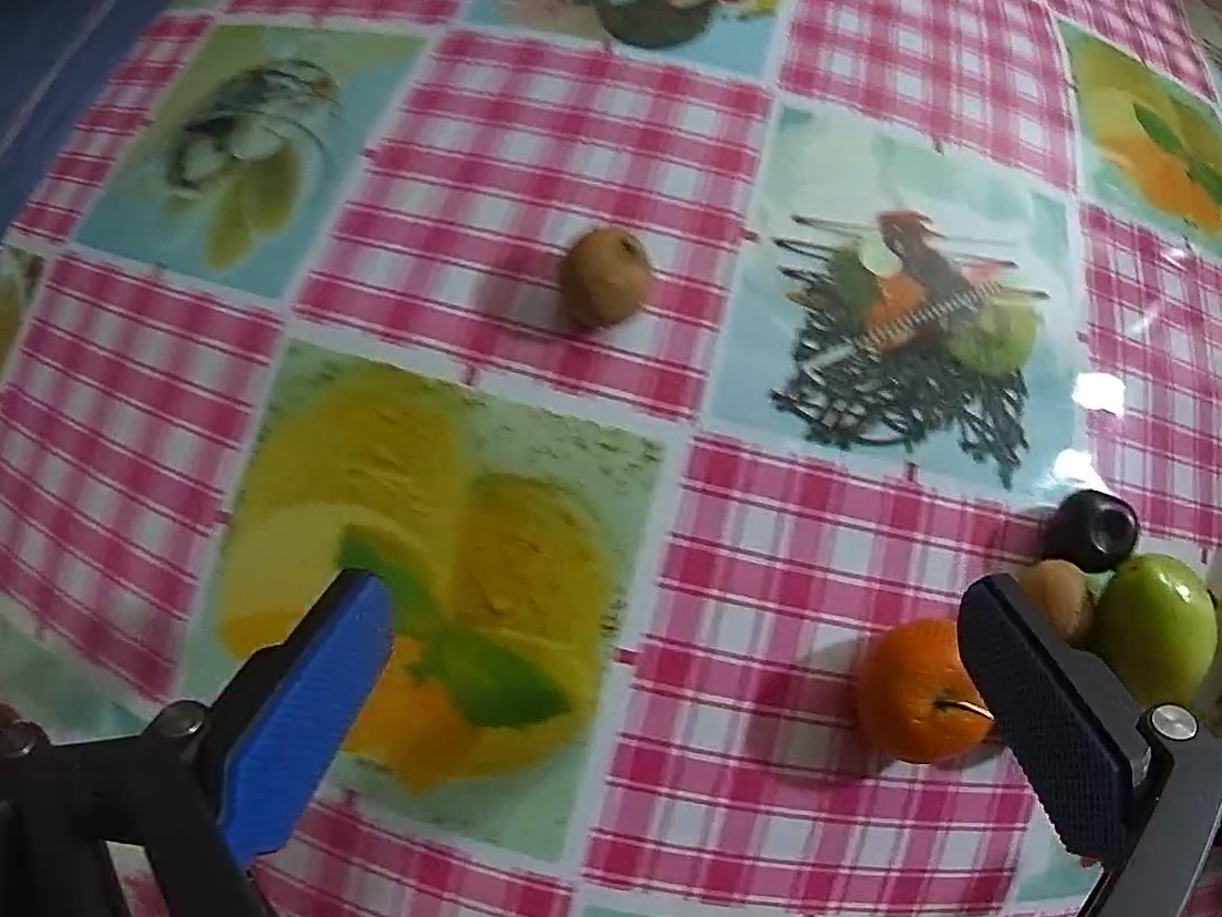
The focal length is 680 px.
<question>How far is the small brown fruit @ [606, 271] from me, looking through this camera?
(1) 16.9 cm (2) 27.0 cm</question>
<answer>1</answer>
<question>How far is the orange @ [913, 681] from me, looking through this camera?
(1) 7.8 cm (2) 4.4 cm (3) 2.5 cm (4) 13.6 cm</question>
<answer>4</answer>
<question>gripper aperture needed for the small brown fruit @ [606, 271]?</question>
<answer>2.3 cm</answer>
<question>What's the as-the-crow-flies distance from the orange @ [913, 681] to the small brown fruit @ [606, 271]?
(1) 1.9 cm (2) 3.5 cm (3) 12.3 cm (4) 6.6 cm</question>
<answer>3</answer>
